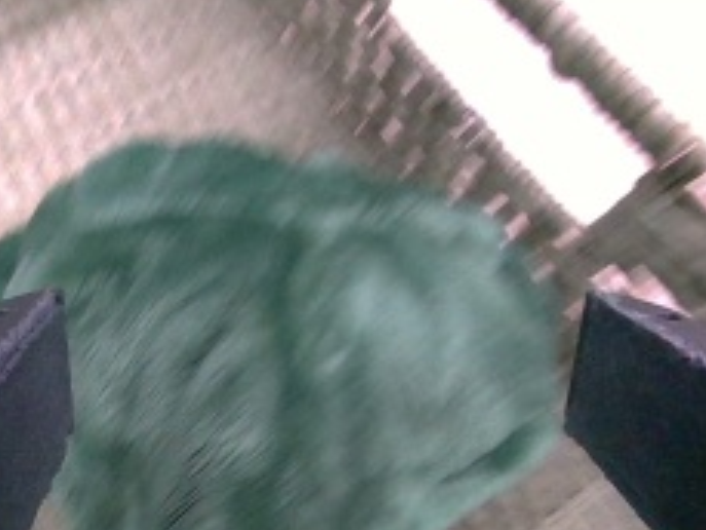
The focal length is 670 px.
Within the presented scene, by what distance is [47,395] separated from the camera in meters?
0.086

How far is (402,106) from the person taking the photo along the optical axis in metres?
0.228

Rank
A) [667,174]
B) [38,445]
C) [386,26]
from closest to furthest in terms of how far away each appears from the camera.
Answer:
[38,445]
[667,174]
[386,26]

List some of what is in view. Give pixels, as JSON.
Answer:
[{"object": "green cloth", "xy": [288, 392]}]

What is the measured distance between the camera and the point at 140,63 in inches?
10.33

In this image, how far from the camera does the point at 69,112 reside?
0.825 feet

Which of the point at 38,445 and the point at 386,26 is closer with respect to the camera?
the point at 38,445

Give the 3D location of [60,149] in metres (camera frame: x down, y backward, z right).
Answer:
(-0.044, -0.245, -0.112)

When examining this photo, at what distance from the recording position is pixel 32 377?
0.080 metres

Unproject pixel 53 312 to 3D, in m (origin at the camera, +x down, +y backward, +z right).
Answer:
(0.007, -0.089, -0.042)

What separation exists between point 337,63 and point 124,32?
92 mm

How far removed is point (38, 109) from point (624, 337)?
0.236 m

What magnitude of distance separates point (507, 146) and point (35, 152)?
0.171 metres

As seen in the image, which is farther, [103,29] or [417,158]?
[103,29]

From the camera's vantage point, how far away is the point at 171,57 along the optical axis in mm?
265

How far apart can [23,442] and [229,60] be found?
0.216 meters

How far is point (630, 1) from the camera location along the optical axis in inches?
11.85

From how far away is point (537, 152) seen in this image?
0.267 m
